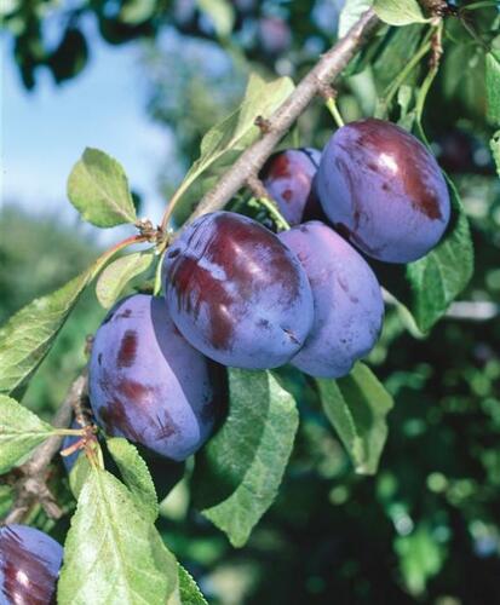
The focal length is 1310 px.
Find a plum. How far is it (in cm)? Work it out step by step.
Position in the image: (151, 380)
Endpoints: (115, 305), (189, 454)
Size in pixels = √((189 - 115)² + (454 - 305)²) = 166 px
Real size ≈ 5.0 cm
Distance from the camera = focal length · real size / size in pixels = 1310 · 5.0 / 166 = 39.5 cm
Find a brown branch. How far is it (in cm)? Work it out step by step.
Position in the image: (211, 202)
Endpoints: (4, 522), (371, 10)
Size in pixels = √((371 - 4)² + (522 - 10)²) = 630 px
Real size ≈ 20.8 cm
Distance from the camera = focal length · real size / size in pixels = 1310 · 20.8 / 630 = 43.3 cm
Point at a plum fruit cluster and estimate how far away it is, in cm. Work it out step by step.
Position in the image: (269, 286)
Endpoints: (99, 424), (429, 155)
Size in pixels = √((429 - 99)² + (424 - 155)²) = 426 px
Real size ≈ 13.0 cm
Distance from the camera = focal length · real size / size in pixels = 1310 · 13.0 / 426 = 40.0 cm
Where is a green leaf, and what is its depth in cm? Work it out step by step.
Position in the image: (246, 454)
Endpoints: (225, 533), (269, 373)
Size in pixels = √((269 - 225)² + (533 - 373)²) = 166 px
Real size ≈ 5.5 cm
Distance from the camera = focal length · real size / size in pixels = 1310 · 5.5 / 166 = 43.4 cm
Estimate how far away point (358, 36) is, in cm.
44.9
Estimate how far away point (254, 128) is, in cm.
44.4
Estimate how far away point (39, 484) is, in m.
0.417
